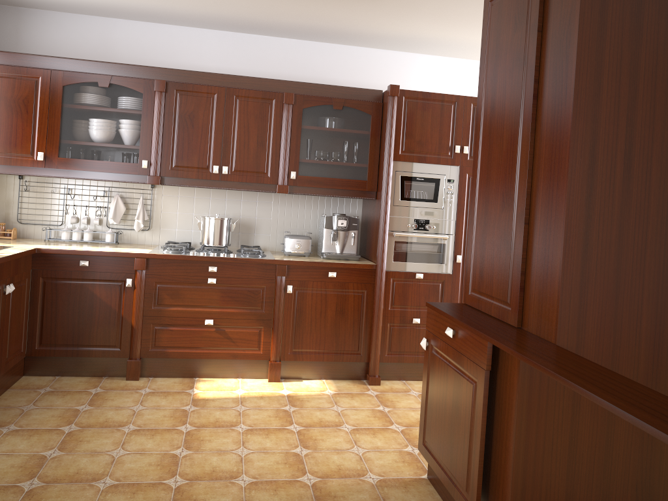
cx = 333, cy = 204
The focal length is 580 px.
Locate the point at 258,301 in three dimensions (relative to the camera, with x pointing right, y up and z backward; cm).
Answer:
(-50, -64, -383)

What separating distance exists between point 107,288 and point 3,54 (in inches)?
64.1

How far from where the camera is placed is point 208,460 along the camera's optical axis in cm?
264

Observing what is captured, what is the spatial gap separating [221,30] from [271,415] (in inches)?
109

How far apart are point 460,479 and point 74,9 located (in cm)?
382

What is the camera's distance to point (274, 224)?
14.5 feet

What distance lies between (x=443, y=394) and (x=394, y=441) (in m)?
0.79

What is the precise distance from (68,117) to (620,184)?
325 centimetres

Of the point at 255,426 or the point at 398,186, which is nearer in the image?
the point at 255,426

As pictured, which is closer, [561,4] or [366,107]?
[561,4]

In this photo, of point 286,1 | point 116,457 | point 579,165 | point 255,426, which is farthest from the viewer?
point 286,1

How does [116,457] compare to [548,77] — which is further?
[116,457]

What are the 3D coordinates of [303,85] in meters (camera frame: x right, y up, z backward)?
(-0.21, 0.83, -4.00)

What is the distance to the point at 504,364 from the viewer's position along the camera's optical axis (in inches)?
78.3

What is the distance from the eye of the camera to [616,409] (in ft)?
4.29

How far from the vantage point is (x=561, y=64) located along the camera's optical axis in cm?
199

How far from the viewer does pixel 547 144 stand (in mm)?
2045

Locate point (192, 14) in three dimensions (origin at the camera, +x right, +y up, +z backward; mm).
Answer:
(-981, 1311, -3986)

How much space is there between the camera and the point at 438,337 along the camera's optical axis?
2452mm

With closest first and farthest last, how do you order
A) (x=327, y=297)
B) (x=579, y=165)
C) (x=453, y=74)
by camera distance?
(x=579, y=165)
(x=327, y=297)
(x=453, y=74)

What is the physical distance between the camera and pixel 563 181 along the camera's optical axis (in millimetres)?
1932

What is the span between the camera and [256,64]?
14.4 feet

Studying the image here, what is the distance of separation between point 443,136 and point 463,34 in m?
0.72
